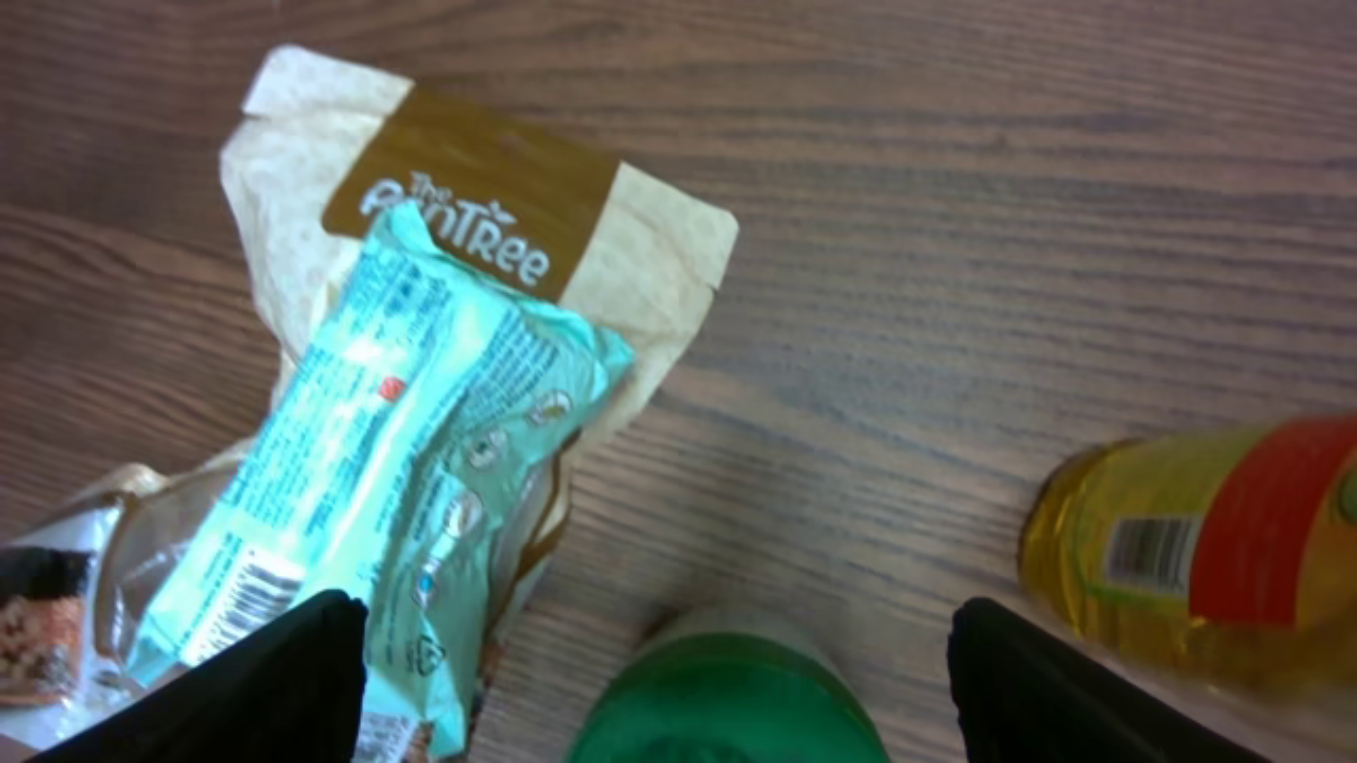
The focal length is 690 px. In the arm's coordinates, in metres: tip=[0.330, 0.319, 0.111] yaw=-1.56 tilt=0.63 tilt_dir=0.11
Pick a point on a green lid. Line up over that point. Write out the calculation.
Green lid: at (724, 700)
Going straight down, the gripper lands at: (701, 569)
Offset right in the picture ≈ 0.007 m
Offset up in the picture ≈ -0.015 m
Picture right, in the arm's axes = (cos(yaw), sin(yaw)) = (cos(-1.56), sin(-1.56)) = (0.011, -1.000)
Picture up, in the arm's axes = (-sin(yaw), cos(yaw)) = (1.000, 0.011)
Move = offset right × picture right + offset up × picture up = 0.007 × (0.011, -1.000) + (-0.015) × (1.000, 0.011) = (-0.015, -0.007) m
New position = tip + move = (0.330, 0.319) + (-0.015, -0.007) = (0.315, 0.312) m
Distance to move = √((-0.015)² + (-0.007)²) = 0.017 m
Lined up before moving (within 0.02 m)? 0.017 < 0.02, so yes
